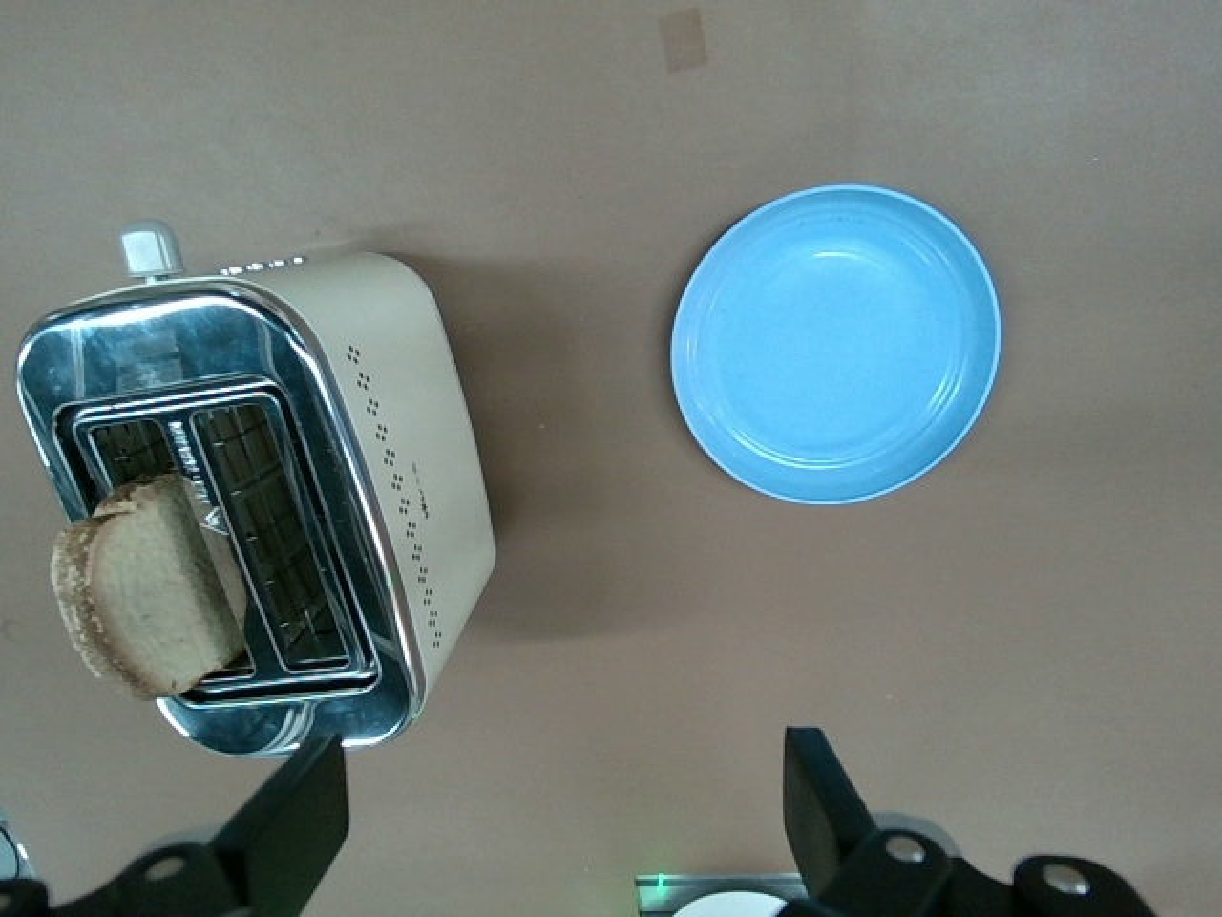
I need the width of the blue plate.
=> 20.1 centimeters
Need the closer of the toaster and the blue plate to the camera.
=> the toaster
